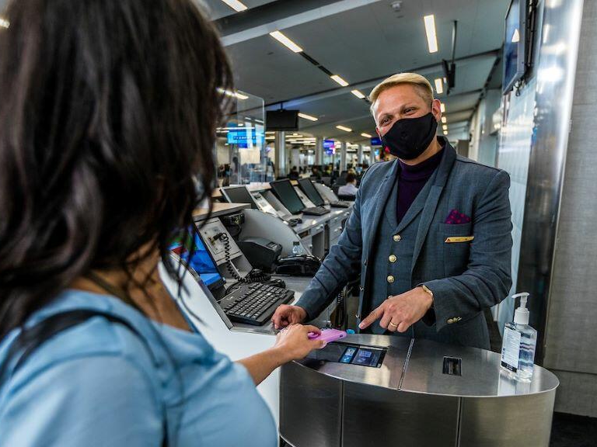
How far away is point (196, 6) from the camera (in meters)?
0.49

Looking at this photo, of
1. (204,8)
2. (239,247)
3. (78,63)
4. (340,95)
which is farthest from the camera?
(340,95)

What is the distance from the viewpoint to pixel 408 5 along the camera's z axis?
24.5 feet

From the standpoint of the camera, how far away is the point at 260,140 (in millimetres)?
11548

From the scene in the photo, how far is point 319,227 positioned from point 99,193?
155 inches

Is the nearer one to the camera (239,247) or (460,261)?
(460,261)

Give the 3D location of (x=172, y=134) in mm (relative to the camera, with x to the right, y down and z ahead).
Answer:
(-129, -91, 436)

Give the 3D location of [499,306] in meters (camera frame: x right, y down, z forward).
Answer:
(1.88, 0.78, 4.06)

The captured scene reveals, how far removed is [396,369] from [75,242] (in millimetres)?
1069

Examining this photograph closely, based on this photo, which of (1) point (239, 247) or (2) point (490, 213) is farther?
(1) point (239, 247)

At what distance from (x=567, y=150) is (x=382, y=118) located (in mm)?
1664

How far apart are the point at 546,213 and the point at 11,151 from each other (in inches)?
123

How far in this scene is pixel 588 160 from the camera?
103 inches

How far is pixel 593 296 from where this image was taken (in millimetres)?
2697

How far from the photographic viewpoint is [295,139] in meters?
33.1

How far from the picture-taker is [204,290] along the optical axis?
60.8 inches

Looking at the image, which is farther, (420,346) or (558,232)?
(558,232)

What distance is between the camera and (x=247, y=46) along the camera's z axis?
28.9ft

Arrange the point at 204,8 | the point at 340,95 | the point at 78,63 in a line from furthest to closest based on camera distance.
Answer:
the point at 340,95
the point at 204,8
the point at 78,63

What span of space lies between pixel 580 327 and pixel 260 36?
7443 millimetres

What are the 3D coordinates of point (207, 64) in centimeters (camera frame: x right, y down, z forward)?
(-11, -18, 49)

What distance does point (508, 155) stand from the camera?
4.82 meters

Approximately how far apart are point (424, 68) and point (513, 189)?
31.9ft
